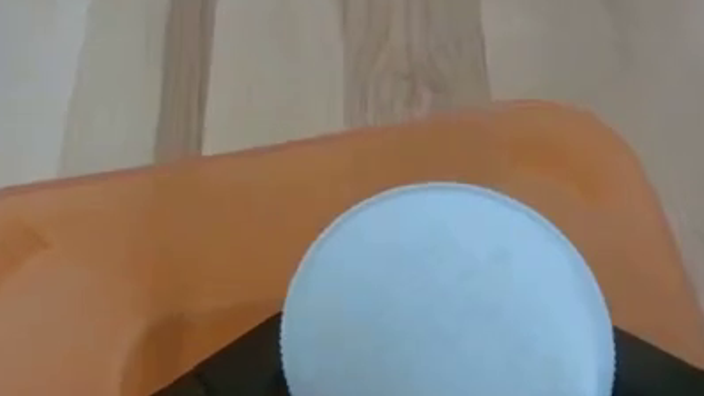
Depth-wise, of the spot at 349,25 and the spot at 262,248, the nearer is the spot at 262,248.
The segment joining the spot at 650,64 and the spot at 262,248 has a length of 13.6 cm.
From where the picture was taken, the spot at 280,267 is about 15.9 cm away.
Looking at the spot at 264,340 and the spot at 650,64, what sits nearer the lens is the spot at 264,340.
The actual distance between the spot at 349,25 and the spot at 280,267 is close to 8.6 cm.
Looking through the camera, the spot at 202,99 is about 18.3 cm away.
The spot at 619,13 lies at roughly 19.2 cm from the camera.
